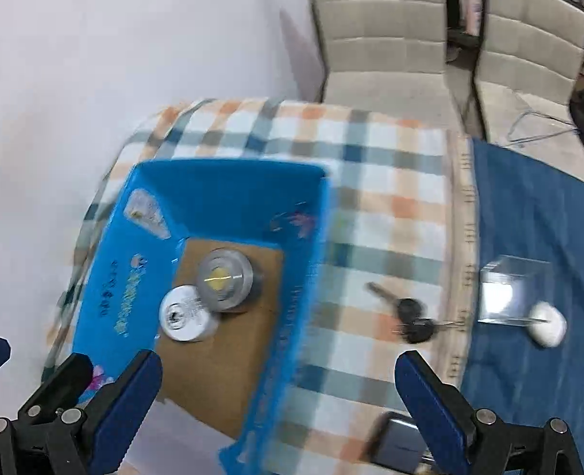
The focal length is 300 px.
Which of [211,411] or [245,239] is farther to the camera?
[245,239]

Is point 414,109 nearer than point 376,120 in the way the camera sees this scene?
No

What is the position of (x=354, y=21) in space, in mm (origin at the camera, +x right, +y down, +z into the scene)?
(185, -623, 671)

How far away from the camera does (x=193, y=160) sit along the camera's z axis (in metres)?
0.298

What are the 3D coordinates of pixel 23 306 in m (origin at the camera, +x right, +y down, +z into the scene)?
(-0.384, 0.085, 0.286)

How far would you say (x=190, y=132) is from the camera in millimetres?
434

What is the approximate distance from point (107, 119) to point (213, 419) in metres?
0.458

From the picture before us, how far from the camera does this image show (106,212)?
37.9cm

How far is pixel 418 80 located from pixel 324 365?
888 millimetres

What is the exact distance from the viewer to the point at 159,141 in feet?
1.434

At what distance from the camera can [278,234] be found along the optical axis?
336 mm

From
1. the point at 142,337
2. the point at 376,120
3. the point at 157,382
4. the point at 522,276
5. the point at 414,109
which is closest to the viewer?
the point at 157,382

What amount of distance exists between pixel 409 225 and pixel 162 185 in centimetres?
29.9

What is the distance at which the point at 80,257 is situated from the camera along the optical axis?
0.359m

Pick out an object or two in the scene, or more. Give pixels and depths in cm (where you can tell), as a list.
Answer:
- blue cloth [568, 241]
- silver cylinder [225, 280]: 28.9 cm
- box [285, 328]
- clear plastic case [508, 292]
- tin [187, 314]: 30.9 cm

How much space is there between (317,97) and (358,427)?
1227mm

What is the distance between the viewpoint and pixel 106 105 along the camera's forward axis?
367 mm

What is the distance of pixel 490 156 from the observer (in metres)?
0.329
